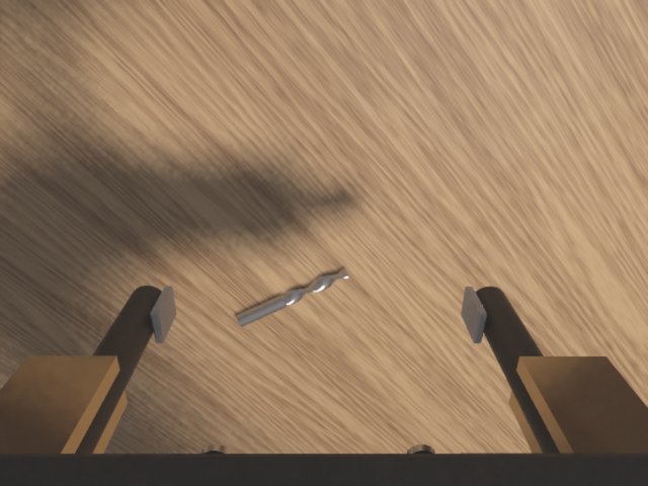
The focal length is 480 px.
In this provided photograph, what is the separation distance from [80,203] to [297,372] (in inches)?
6.12

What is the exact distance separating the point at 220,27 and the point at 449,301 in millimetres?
183

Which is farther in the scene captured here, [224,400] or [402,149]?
[224,400]

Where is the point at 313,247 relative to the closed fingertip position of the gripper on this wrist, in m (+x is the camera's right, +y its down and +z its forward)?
(-0.004, -0.015, 0.107)

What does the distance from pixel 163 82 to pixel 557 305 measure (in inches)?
9.43

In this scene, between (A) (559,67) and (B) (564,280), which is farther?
(B) (564,280)

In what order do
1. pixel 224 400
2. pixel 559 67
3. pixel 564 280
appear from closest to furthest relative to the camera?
pixel 559 67
pixel 564 280
pixel 224 400

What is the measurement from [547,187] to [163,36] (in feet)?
0.64

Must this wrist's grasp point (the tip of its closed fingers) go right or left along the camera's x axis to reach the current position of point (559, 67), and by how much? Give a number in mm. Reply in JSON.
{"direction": "right", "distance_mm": 107}

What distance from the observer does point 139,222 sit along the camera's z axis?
250 millimetres

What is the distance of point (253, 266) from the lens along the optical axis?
0.26 m

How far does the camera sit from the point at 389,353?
0.29 m

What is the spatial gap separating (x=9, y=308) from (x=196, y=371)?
0.11 metres

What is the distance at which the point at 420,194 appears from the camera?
245mm

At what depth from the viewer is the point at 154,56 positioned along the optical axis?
8.39 inches

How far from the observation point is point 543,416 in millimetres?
104

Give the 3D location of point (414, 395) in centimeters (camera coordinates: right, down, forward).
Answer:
(5.8, 9.7, 30.8)

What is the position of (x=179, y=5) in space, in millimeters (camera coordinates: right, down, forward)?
(-61, -100, 204)

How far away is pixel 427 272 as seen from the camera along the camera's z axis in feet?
0.87

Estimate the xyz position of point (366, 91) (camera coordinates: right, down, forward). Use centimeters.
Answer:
(1.9, -6.9, 22.1)

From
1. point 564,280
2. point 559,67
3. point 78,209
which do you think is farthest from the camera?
point 564,280

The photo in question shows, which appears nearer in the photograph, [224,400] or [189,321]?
[189,321]

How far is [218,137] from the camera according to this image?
9.06 inches

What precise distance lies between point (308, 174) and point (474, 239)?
0.311 feet

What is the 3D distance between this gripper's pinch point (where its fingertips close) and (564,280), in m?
0.18

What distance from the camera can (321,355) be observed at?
0.960 feet

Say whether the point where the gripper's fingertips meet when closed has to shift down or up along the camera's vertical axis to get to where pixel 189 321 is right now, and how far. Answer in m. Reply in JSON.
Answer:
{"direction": "down", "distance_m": 0.028}
